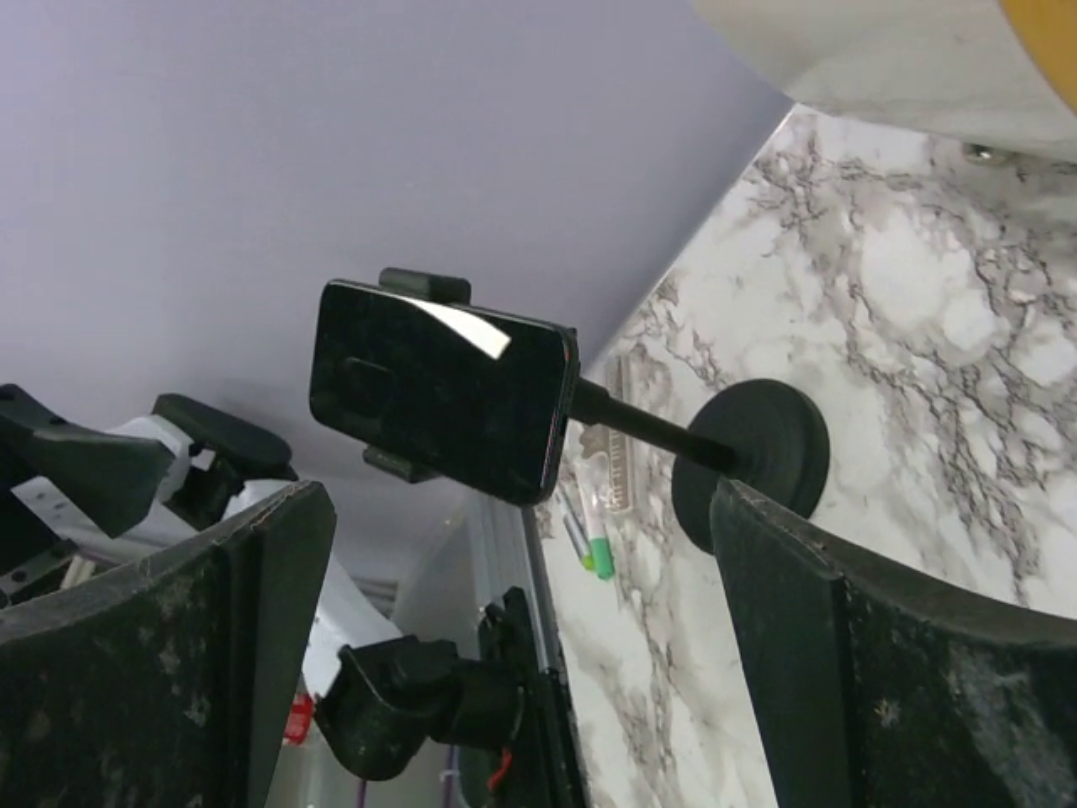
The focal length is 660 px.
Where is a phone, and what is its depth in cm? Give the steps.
Pixel: (458, 391)
Edges: (422, 465), (456, 307)
Span in the image = √((456 - 422)² + (465 - 307)²) = 162 px
Actual span ≈ 6.7 cm
Depth = focal length × actual span / span in the image = 660 × 6.7 / 162 = 27.3 cm
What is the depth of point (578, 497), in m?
0.56
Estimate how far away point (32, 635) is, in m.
0.07
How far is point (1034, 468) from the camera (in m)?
0.27
